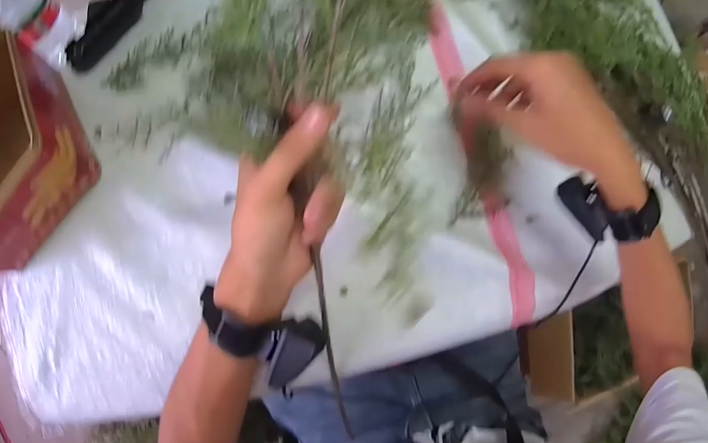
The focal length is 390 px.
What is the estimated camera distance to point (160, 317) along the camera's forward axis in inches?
13.40

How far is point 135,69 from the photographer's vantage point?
346 mm

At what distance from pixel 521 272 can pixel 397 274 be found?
0.130 m

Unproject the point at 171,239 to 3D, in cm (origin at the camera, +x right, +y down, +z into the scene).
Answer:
(-18.1, 1.7, 34.8)

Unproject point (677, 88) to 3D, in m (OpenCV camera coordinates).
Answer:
(0.449, -0.192, 0.374)

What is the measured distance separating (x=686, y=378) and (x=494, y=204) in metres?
0.271

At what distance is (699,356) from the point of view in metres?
1.002

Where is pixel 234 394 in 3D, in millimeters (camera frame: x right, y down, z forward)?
(-103, 142, 286)

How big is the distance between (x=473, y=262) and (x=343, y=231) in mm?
129

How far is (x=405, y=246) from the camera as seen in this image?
1.172ft

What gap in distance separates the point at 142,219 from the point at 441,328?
1.046ft

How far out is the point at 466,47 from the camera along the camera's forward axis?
0.381 meters

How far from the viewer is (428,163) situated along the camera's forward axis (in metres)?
0.373

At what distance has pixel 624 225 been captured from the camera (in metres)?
0.246

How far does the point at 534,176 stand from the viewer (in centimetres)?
33.2

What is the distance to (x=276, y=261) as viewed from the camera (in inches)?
10.21
